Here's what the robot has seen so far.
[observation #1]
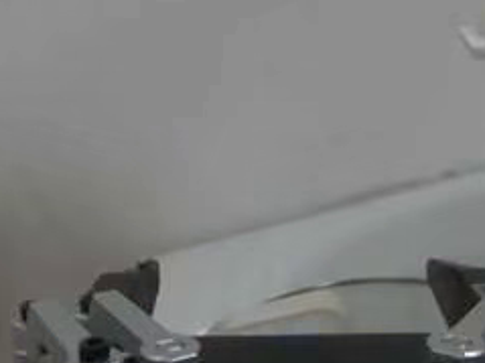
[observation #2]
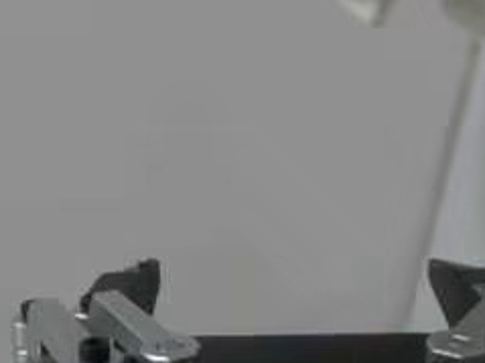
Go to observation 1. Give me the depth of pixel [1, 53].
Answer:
0.728 m
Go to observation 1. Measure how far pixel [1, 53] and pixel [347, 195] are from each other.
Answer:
0.411 m
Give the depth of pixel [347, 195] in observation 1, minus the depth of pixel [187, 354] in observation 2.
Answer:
0.568 m
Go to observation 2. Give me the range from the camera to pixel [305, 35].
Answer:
0.623 m
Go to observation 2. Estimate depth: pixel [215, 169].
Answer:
0.654 m
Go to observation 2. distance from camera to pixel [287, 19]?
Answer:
0.617 m
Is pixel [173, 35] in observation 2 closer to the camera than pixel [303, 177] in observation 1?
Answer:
yes
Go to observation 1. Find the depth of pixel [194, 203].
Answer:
0.761 m
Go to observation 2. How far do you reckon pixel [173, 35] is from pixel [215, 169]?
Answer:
0.135 m
